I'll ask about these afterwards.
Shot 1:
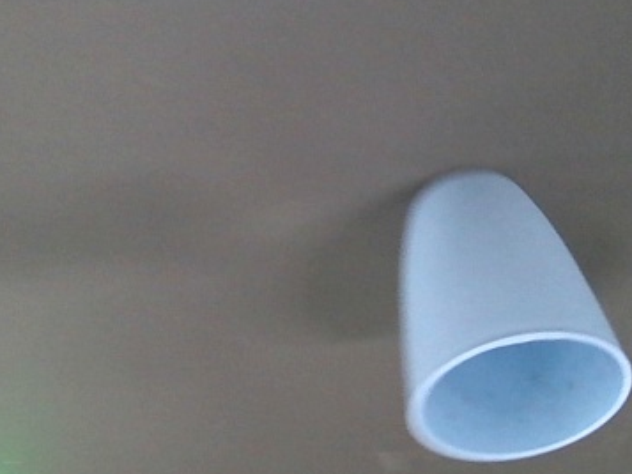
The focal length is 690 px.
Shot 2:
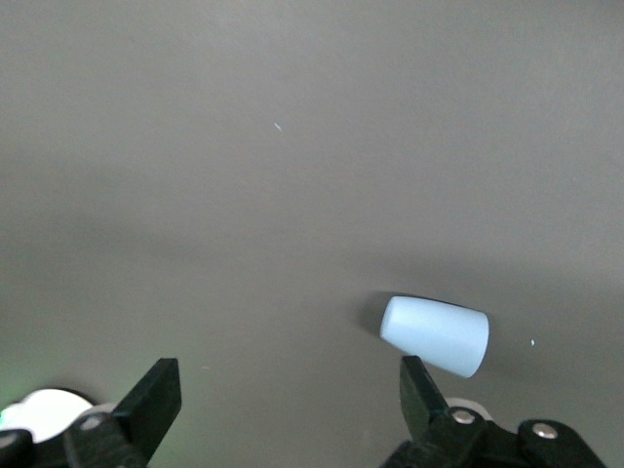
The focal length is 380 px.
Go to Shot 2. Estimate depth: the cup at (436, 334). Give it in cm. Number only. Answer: 41.8
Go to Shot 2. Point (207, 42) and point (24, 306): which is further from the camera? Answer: point (24, 306)
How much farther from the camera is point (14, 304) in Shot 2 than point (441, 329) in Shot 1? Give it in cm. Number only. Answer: 32.3
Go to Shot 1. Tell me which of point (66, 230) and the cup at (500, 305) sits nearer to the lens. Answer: cup at (500, 305)
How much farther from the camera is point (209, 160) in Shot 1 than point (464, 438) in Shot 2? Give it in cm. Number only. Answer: 19.7
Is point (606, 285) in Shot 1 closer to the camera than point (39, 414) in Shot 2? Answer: Yes
